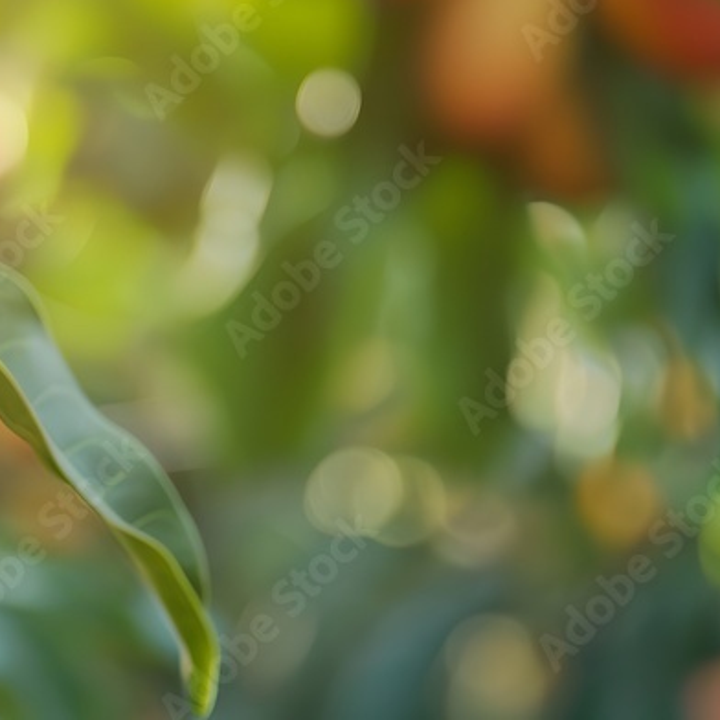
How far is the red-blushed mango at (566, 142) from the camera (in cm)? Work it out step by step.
Endpoints: (566, 88), (566, 196)
Actual span ≈ 4.3 cm
Span in the image = 196 - 88 = 108 px
Focal length ≈ 6110 px
Distance from the camera = focal length × actual span / span in the image = 6110 × 4.3 / 108 = 243.3 cm
